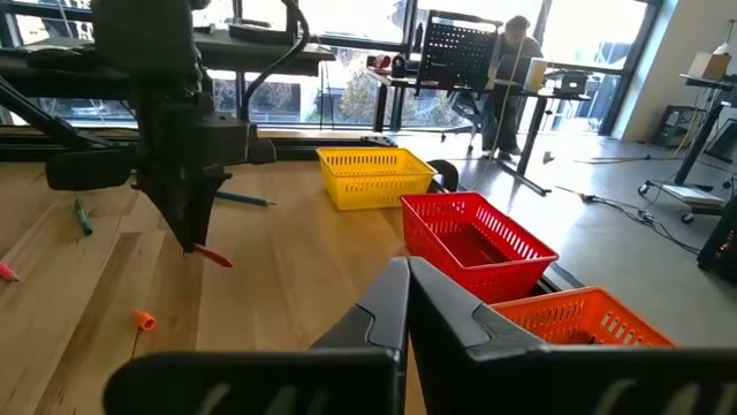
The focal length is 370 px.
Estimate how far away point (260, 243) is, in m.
0.423
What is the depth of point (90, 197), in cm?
46.7
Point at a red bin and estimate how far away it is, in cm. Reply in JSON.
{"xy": [462, 234], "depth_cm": 48.1}
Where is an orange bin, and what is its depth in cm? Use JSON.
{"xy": [579, 316], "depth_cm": 32.1}
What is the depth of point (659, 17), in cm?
439.8
